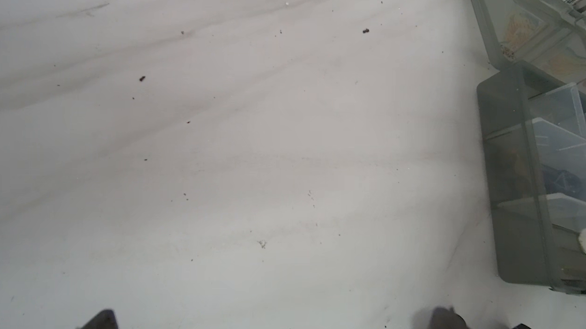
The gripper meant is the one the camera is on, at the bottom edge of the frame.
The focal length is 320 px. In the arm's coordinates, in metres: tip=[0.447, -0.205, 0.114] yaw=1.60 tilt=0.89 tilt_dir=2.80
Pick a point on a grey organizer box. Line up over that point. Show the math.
Grey organizer box: pixel (581, 165)
Spot straight below the gripper: (205, 300)
Gap right in the image ≈ 0.338 m
Gap up in the image ≈ 0.099 m
Image right, in the arm's axes = (cos(yaw), sin(yaw)) = (cos(1.60), sin(1.60)) = (-0.029, 1.000)
Image up, in the arm's axes = (-sin(yaw), cos(yaw)) = (-1.000, -0.029)
Move = gap right × image right + gap up × image up = 0.338 × (-0.029, 1.000) + 0.099 × (-1.000, -0.029) = (-0.109, 0.335) m
Goal = tip + move = (0.447, -0.205) + (-0.109, 0.335) = (0.338, 0.130) m
Length of the move = √((-0.109)² + 0.335²) = 0.352 m
Lined up before the move (within 0.02 m)? 0.352 ≥ 0.02, so no
